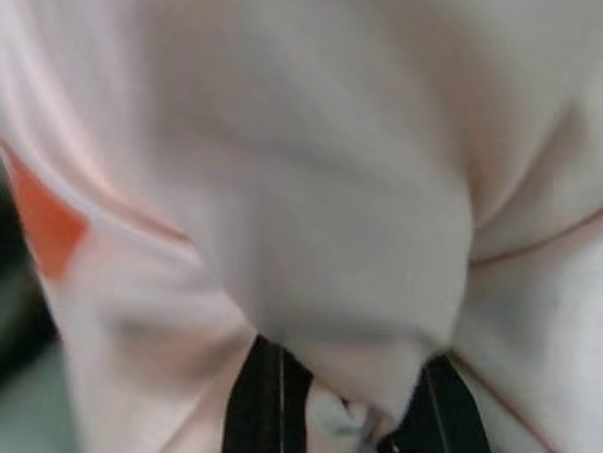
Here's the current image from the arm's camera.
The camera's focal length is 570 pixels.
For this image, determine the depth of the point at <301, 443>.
6.9 cm or so.

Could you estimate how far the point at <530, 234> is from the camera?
The depth is 8.3 cm.

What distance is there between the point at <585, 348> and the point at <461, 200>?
3.7 cm or so.

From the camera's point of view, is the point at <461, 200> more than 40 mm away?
yep

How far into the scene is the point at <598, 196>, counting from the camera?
That's 8.1 cm.

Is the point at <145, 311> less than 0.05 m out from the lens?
nope

